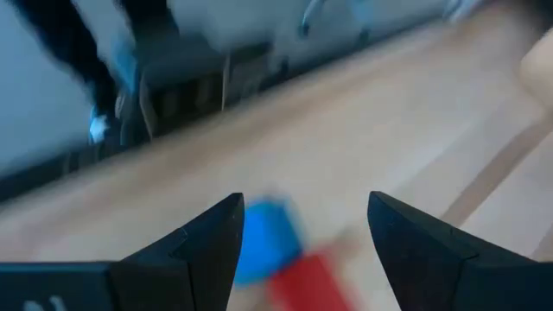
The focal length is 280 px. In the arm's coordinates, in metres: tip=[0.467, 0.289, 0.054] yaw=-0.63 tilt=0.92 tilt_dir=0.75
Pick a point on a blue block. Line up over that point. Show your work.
Blue block: at (263, 238)
Where the gripper would land: (276, 237)
Offset right in the picture ≈ -0.007 m
Offset up in the picture ≈ -0.002 m
Picture right, in the arm's axes = (cos(yaw), sin(yaw)) = (cos(-0.63), sin(-0.63)) = (0.808, -0.589)
Picture up, in the arm's axes = (-sin(yaw), cos(yaw)) = (0.589, 0.808)
Move = offset right · picture right + offset up · picture up = -0.007 · (0.808, -0.589) + (-0.002) · (0.589, 0.808) = (-0.007, 0.003) m
Target = tip + move = (0.467, 0.289) + (-0.007, 0.003) = (0.460, 0.292) m
Distance to move = √((-0.007)² + 0.003²) = 0.008 m
Lined up already (within 0.02 m)? 0.008 < 0.02, so yes
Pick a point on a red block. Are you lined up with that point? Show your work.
Red block: at (311, 281)
Where the gripper would land: (276, 237)
Offset right in the picture ≈ 0.021 m
Offset up in the picture ≈ -0.020 m
Picture right, in the arm's axes = (cos(yaw), sin(yaw)) = (cos(-0.63), sin(-0.63)) = (0.808, -0.589)
Picture up, in the arm's axes = (-sin(yaw), cos(yaw)) = (0.589, 0.808)
Move = offset right · picture right + offset up · picture up = 0.021 · (0.808, -0.589) + (-0.020) · (0.589, 0.808) = (0.005, -0.029) m
Target = tip + move = (0.467, 0.289) + (0.005, -0.029) = (0.472, 0.260) m
Distance to move = √(0.005² + (-0.029)²) = 0.029 m
Lined up (within 0.02 m)? 0.029 ≥ 0.02, so no
